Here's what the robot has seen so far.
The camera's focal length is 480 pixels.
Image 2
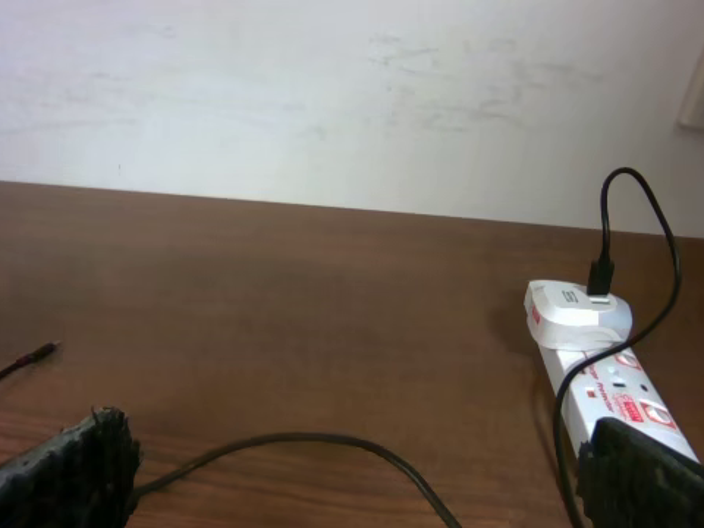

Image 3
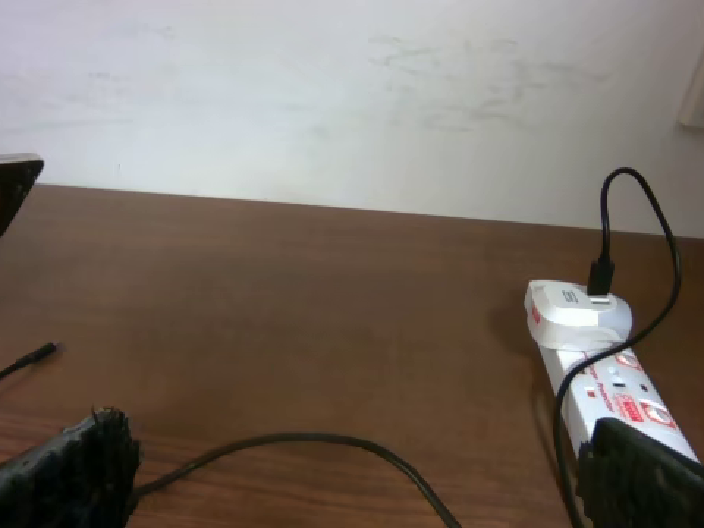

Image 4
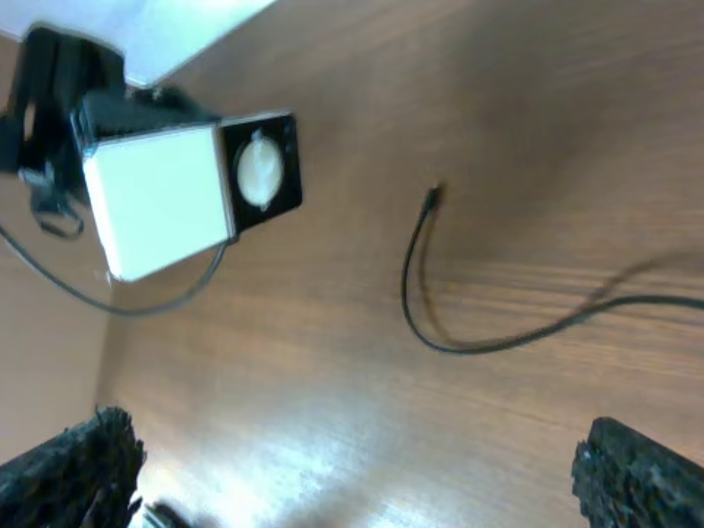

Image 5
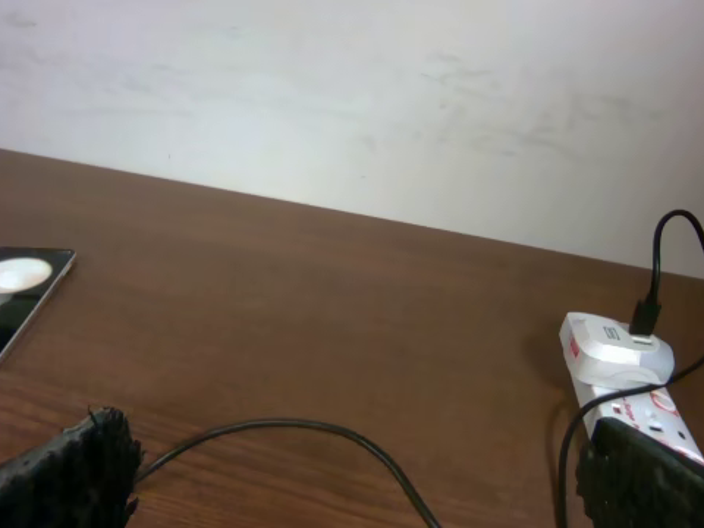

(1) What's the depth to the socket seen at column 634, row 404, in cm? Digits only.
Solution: 33.0
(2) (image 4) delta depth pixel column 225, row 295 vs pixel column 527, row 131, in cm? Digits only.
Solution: 30.8
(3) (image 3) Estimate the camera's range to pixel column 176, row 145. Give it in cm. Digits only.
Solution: 61.2
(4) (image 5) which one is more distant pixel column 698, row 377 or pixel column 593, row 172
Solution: pixel column 593, row 172
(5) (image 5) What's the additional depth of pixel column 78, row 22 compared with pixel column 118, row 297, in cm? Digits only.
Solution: 17.4
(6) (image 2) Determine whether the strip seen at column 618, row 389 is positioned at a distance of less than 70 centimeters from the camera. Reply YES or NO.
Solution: YES
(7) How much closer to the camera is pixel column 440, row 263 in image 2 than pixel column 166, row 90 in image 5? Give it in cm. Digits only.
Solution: 9.4
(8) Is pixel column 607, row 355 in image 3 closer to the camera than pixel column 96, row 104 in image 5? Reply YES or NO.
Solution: YES
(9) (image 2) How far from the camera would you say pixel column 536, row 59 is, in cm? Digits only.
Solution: 52.1
